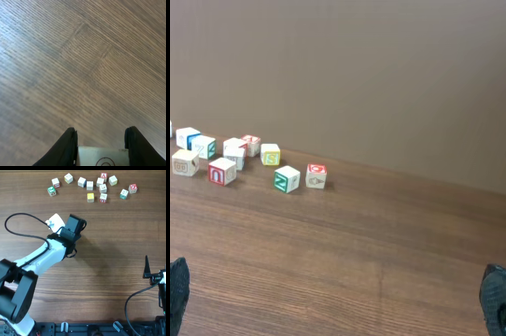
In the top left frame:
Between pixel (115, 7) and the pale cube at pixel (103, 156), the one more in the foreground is the pale cube at pixel (103, 156).
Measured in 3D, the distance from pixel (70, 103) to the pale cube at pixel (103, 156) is 7 centimetres.
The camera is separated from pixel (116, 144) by 15 centimetres.
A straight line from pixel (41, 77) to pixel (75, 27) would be 6 centimetres long.
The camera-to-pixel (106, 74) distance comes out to 15 centimetres.
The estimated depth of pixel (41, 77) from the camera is 14 centimetres.
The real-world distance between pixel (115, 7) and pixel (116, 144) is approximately 15 centimetres.
